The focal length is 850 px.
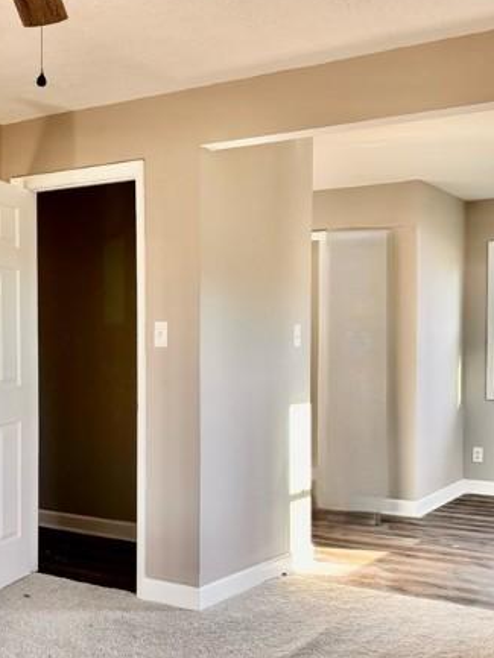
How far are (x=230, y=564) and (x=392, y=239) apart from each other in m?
3.00

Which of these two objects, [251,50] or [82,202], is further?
[82,202]

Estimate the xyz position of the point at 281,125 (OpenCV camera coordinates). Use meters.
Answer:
(0.15, -0.87, 3.72)

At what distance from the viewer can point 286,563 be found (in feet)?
14.9

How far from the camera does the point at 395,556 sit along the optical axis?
492 centimetres

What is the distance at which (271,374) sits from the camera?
4.46 m

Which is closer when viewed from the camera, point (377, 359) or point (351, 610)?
point (351, 610)

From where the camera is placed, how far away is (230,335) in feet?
13.6

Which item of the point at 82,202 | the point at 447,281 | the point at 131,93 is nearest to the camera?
the point at 131,93

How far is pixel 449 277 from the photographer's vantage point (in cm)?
674

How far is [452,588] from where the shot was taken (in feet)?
14.1

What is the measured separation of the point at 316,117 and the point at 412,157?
6.34 feet

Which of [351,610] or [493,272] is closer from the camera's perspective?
[351,610]

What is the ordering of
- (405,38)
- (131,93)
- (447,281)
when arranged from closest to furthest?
(405,38)
(131,93)
(447,281)

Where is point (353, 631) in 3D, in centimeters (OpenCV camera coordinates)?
(45, 128, 359)

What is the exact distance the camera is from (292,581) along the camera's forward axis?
433 centimetres

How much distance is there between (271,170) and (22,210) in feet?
4.29

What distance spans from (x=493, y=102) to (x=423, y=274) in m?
3.01

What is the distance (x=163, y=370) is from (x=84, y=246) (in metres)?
1.83

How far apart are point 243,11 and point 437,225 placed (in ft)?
12.3

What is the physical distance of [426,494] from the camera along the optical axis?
623 cm

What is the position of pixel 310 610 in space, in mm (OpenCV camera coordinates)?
(291, 1284, 3862)

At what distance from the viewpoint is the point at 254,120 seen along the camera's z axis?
3808 millimetres
